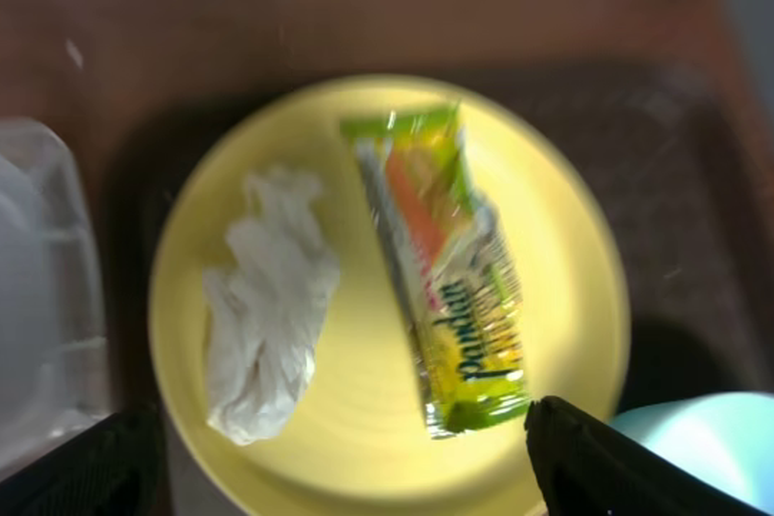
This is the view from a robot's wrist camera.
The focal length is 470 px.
> If a scanner read the photo column by column starting from the right, which would it reach first: the glossy snack wrapper or the white tissue? Answer in JSON.
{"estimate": "the glossy snack wrapper"}
> Would you disagree or agree with calling it a mistake to say the glossy snack wrapper is left of the gripper from the camera's view? Answer in JSON.
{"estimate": "agree"}
